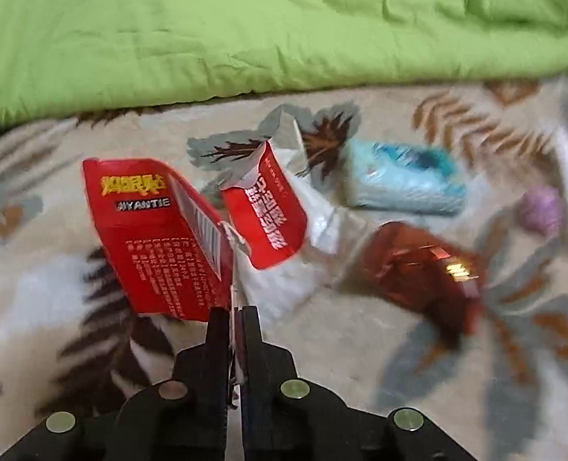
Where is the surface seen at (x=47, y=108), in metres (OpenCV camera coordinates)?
(-0.228, -0.121, 0.286)

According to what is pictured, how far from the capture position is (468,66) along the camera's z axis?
1.117 feet

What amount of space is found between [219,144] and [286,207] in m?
0.129

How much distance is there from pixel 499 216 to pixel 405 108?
147mm

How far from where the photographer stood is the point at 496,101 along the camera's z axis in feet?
1.111

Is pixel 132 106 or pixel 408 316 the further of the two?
pixel 132 106

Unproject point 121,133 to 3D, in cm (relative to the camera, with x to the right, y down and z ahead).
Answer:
(-14.4, -8.7, 29.3)

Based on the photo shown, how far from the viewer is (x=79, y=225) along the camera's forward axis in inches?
7.50

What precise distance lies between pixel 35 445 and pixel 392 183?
0.680ft

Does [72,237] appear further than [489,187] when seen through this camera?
No

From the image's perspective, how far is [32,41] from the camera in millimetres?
262

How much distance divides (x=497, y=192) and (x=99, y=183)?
0.837 ft

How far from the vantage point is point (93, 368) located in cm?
14.3

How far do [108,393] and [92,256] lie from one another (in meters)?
0.082

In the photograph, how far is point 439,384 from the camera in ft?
0.477

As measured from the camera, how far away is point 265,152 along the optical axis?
0.626 ft

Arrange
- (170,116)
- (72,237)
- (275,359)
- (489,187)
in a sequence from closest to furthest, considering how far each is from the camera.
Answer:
(275,359)
(72,237)
(489,187)
(170,116)

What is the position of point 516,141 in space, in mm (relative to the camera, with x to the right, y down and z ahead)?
(221, -80, 282)

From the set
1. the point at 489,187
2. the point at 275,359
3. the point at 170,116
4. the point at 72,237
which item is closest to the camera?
the point at 275,359

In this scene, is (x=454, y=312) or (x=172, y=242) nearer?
(x=172, y=242)

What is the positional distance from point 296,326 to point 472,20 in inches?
19.90

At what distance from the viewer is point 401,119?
30.1 centimetres

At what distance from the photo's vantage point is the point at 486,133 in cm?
29.1
